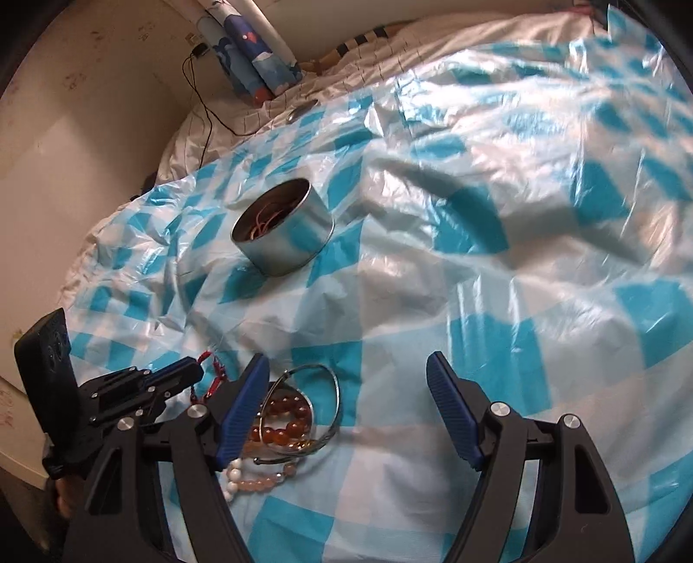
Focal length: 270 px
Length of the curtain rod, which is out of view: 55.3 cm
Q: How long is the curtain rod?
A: 55.3 cm
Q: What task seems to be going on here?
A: Bracelets and bangles seem to be being picked up, perhaps to be put in the metal container.
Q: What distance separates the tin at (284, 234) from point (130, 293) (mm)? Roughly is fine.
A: 395 mm
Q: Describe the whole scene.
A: A wide-angle view from a gripper shows a shiny checked plastic sheet spread over what looks like a bed, with a pale wall behind it. A round, open metal container sits on the sheet, and some beaded bracelets and metal bangles lie near the gripper. A second, smaller black gripper reaches in from the left, holding a red beaded strand.
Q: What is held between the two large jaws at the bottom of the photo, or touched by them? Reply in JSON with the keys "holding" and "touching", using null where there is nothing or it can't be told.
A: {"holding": null, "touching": null}
